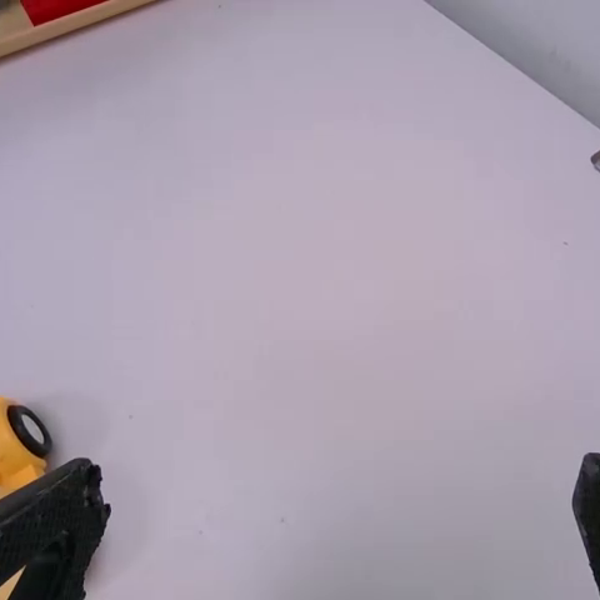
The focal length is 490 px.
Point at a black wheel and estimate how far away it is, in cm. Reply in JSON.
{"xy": [29, 428], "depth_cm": 22.6}
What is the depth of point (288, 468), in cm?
22.8
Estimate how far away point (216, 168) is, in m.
0.319
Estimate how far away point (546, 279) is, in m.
0.276
